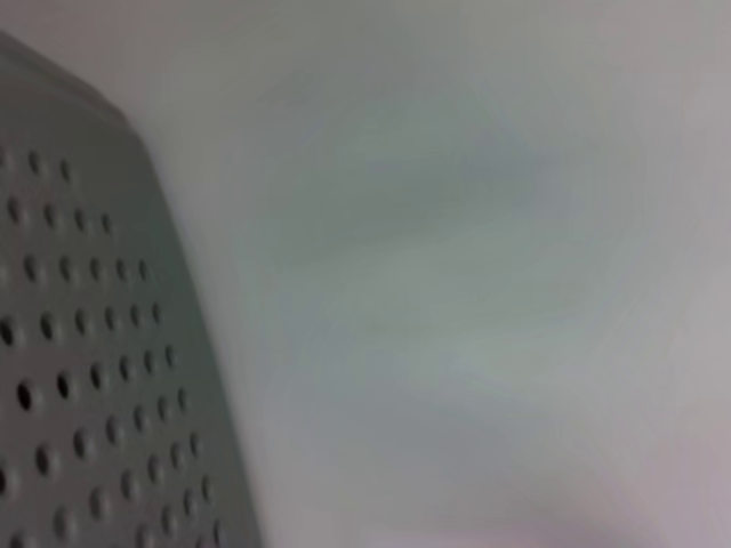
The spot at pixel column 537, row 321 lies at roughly 18.0 cm from the camera.
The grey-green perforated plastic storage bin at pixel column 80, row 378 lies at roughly 12.1 cm from the camera.
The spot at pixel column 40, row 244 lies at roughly 12.2 cm from the camera.
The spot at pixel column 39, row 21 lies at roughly 19.7 cm from the camera.
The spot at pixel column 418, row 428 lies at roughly 18.4 cm from the camera.
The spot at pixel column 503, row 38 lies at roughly 18.0 cm from the camera.
